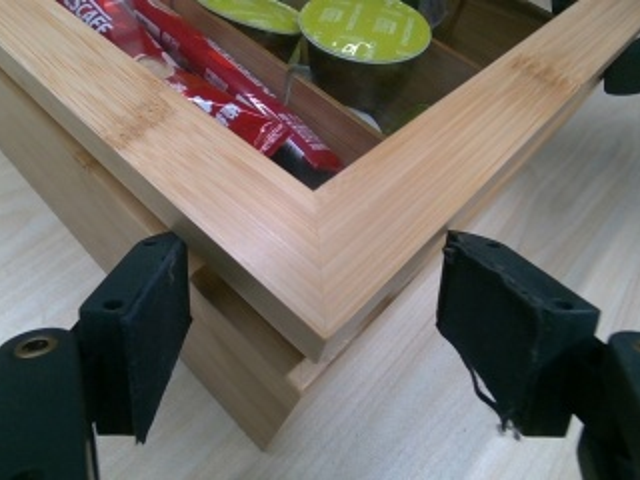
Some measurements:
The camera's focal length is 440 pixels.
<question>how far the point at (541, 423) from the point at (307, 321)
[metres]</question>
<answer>Straight line: 0.042 metres.</answer>
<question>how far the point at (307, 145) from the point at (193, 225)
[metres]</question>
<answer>Straight line: 0.071 metres.</answer>
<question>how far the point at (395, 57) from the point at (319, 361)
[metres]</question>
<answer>Straight line: 0.130 metres.</answer>
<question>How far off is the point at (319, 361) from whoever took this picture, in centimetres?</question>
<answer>7.7 centimetres from the camera.</answer>
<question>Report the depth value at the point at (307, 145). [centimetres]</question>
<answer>Roughly 14.2 centimetres from the viewpoint.</answer>
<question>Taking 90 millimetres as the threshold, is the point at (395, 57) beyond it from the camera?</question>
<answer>yes</answer>
